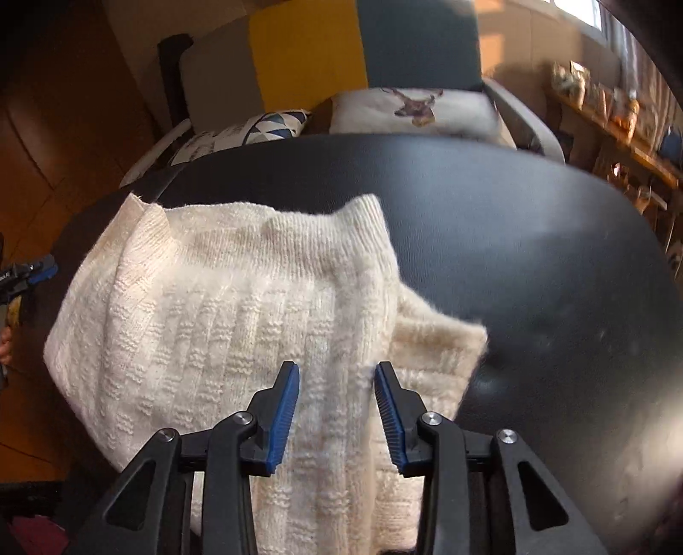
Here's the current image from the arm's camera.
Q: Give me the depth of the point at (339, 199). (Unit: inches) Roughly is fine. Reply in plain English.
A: Looking through the camera, the point at (339, 199) is about 11 inches away.
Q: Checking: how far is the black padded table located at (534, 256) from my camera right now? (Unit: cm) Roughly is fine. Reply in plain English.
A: From the lens, the black padded table located at (534, 256) is about 19 centimetres away.
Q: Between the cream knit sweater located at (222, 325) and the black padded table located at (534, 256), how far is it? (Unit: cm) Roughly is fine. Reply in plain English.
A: From the black padded table located at (534, 256) to the cream knit sweater located at (222, 325) it is 26 centimetres.
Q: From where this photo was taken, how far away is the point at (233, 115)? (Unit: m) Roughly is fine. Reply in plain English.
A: The point at (233, 115) appears at a camera distance of 0.77 metres.
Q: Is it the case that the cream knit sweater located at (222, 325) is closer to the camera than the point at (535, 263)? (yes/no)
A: yes
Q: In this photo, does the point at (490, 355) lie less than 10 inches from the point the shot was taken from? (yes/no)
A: yes
